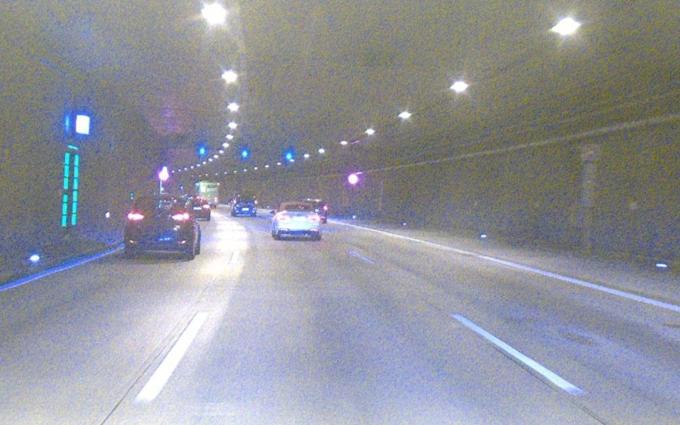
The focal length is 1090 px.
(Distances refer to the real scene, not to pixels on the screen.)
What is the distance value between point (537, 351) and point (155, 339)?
416 cm

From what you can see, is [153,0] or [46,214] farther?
[46,214]

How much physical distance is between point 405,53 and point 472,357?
1670 centimetres

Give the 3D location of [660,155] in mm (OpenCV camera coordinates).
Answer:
(8292, -1406, 28187)

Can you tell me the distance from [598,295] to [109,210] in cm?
2841

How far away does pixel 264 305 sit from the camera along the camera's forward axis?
1615cm

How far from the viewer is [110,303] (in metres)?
16.2

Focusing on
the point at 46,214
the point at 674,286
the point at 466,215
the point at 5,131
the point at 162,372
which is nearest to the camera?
the point at 162,372

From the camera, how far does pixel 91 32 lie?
84.6ft

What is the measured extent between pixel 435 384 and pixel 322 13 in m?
13.3

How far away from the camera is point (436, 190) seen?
60.0 metres

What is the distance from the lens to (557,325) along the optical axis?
45.4 ft

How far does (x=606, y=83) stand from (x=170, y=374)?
22392 millimetres

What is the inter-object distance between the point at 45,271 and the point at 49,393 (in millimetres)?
14984

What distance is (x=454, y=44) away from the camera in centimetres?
2473

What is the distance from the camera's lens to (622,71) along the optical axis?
2799 centimetres

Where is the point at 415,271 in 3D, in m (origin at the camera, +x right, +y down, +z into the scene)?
(1.68, 1.26, 24.45)

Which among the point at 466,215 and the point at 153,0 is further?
the point at 466,215

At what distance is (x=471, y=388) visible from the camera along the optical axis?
9104 mm

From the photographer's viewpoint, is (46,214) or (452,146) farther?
(452,146)

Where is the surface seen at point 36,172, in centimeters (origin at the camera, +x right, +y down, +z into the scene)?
(-787, -99, 2812)

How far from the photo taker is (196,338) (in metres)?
12.2

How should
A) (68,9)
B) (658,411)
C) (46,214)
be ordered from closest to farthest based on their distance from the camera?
(658,411) < (68,9) < (46,214)
